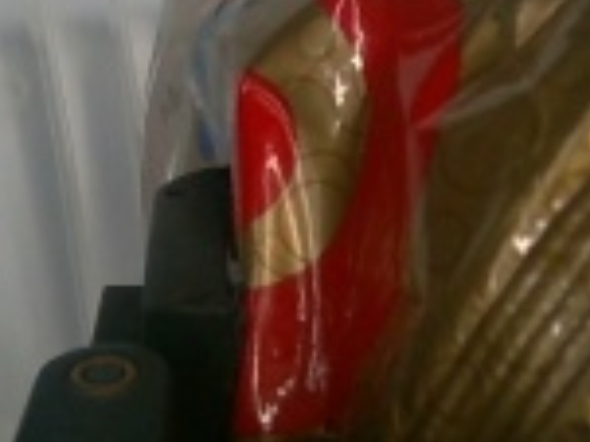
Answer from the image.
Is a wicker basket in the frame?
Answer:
no
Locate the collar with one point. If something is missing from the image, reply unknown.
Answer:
unknown
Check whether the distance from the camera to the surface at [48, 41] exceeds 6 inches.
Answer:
yes
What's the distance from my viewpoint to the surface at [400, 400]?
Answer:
2.6 inches
